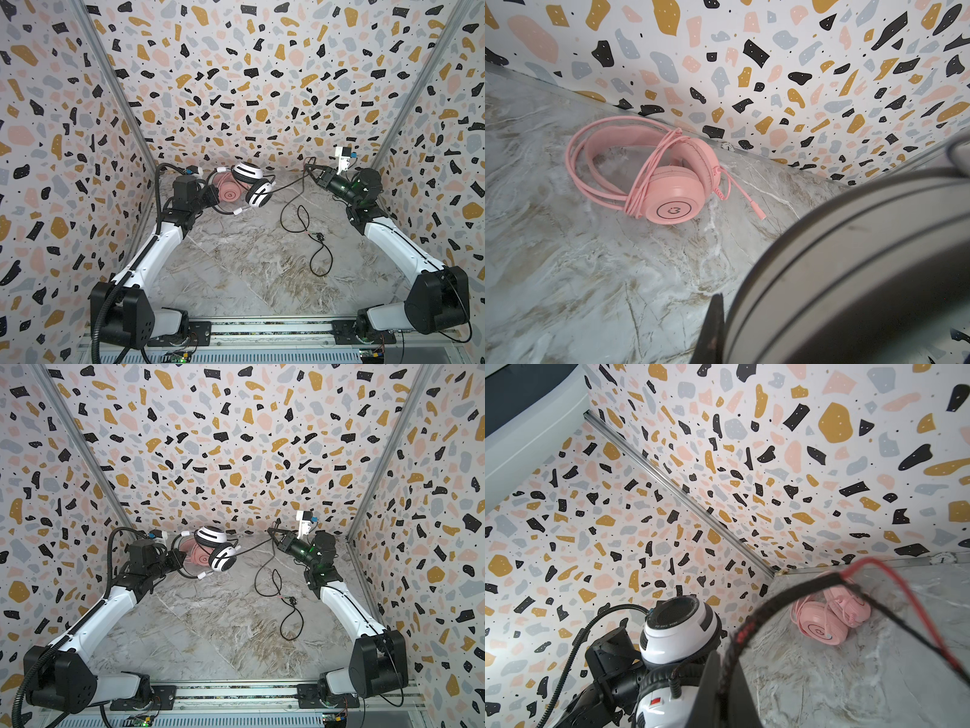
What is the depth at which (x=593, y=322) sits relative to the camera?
24.8 centimetres

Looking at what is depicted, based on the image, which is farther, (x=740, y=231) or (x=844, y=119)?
(x=844, y=119)

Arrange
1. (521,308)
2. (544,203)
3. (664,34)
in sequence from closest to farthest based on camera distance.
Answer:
1. (521,308)
2. (544,203)
3. (664,34)

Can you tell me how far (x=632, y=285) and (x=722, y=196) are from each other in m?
0.181

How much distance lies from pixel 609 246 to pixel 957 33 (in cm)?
69.7

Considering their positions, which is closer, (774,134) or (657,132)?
(657,132)

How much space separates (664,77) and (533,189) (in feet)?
0.882

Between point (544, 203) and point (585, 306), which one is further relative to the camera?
point (544, 203)

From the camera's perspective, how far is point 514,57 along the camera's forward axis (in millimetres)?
353

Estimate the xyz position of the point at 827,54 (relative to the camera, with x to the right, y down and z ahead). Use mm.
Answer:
(191, -226, 393)

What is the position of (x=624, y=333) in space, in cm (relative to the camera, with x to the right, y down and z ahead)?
(-13.2, 18.2, 25.7)

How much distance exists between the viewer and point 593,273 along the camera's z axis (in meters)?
0.273

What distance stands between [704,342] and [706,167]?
278mm

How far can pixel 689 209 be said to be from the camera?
32.2 cm

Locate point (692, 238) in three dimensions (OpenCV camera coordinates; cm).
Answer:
(-6.3, 9.5, 36.2)

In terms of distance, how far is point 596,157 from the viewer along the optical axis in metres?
0.350

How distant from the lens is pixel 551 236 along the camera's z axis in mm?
270

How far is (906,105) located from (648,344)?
711 mm

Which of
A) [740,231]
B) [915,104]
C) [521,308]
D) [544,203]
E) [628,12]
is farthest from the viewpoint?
[915,104]

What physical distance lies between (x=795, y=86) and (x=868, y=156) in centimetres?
40.2

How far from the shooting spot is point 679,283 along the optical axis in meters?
0.316

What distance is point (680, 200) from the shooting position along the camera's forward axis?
0.298m

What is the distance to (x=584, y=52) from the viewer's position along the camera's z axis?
0.354m
